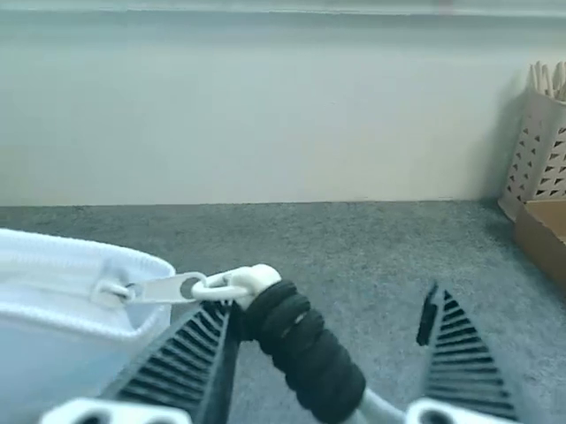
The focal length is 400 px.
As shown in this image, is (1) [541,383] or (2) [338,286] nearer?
(1) [541,383]

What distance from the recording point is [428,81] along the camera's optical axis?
480 millimetres

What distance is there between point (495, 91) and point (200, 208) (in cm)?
40.3

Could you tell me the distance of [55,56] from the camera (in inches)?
17.08

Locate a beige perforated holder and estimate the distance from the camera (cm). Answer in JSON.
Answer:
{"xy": [539, 142], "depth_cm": 47.4}

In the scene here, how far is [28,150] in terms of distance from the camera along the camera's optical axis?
1.613ft

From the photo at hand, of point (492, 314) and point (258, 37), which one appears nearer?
point (492, 314)

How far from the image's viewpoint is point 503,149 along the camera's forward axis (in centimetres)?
53.7

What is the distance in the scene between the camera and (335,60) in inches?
18.08

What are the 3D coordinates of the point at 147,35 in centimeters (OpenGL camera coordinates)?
(-15.7, 19.0, -43.0)

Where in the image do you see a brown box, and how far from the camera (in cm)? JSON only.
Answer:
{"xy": [545, 238], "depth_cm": 42.9}

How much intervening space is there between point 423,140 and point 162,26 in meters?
0.340

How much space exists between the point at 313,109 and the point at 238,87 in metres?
0.094

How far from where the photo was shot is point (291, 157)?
522 mm

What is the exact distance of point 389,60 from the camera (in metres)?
0.463

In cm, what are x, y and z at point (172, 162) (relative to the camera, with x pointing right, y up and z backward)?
(-15.5, 6.5, -51.3)

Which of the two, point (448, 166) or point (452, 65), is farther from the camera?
point (448, 166)

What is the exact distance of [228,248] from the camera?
46.1 centimetres

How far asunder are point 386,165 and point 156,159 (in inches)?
11.83

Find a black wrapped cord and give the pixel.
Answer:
(300,348)

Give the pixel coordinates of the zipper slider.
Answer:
(115, 291)
